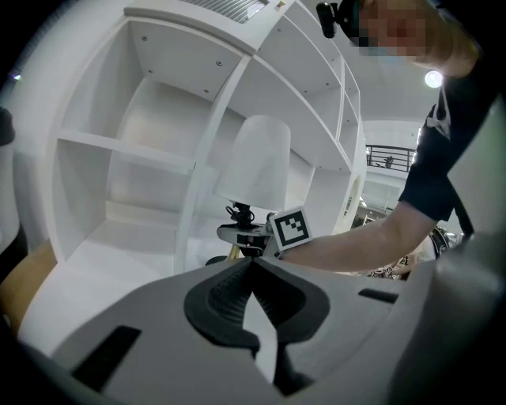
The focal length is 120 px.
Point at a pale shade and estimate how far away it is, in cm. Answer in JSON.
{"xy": [254, 177], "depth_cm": 19.6}
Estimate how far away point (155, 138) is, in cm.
28.7
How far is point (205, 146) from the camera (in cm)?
16.6
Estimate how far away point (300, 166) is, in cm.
67.0
